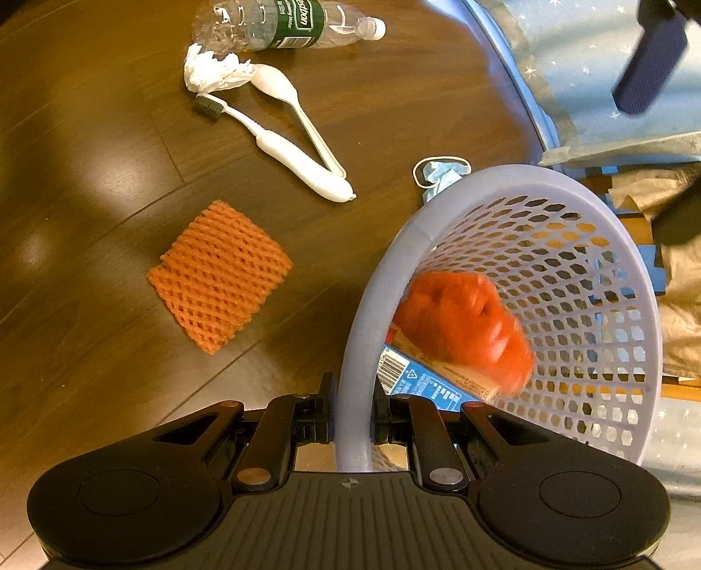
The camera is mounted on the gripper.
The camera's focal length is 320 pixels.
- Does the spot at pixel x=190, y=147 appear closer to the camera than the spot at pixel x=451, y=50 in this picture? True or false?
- True.
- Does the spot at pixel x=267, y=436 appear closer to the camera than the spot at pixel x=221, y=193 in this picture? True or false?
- True.
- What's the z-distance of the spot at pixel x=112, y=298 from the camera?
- Approx. 20.0 cm.
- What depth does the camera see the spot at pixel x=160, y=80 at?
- Approx. 20.6 cm.
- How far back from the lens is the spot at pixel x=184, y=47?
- Approx. 21.3 cm.
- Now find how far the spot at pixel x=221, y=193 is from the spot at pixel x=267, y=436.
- Approx. 23.3 cm.
